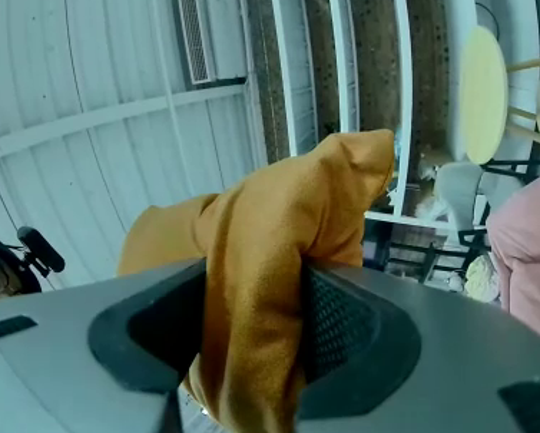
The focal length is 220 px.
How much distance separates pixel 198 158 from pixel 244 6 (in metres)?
1.938

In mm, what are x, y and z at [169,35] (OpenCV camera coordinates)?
(-1031, -1770, 1533)

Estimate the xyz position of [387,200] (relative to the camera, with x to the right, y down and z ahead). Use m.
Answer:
(1.066, -0.110, 1.858)

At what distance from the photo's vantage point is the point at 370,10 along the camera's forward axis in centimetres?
132.8

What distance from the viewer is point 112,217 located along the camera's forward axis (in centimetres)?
169.9

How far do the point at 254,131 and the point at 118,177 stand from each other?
1.759 metres

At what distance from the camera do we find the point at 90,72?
1125mm

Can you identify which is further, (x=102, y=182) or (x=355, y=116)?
(x=355, y=116)

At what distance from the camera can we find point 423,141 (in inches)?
72.47

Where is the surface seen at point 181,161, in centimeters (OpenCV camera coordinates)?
(-97.1, -56.8, 218.0)

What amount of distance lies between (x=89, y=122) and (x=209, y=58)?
4.307 feet

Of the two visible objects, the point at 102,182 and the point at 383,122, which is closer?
the point at 102,182

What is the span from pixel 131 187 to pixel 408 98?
2394 mm

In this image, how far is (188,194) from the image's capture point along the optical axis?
7.818 ft

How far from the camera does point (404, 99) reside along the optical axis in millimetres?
1219

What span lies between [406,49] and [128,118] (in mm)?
2274

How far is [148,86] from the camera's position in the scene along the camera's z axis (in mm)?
1583

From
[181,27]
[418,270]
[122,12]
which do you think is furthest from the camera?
[418,270]

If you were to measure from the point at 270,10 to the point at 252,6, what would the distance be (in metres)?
0.255

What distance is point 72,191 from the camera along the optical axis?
1341 mm

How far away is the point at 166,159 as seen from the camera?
6.624 feet

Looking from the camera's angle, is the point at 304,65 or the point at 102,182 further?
the point at 304,65

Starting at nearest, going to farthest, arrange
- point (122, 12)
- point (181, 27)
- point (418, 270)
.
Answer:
point (122, 12), point (181, 27), point (418, 270)
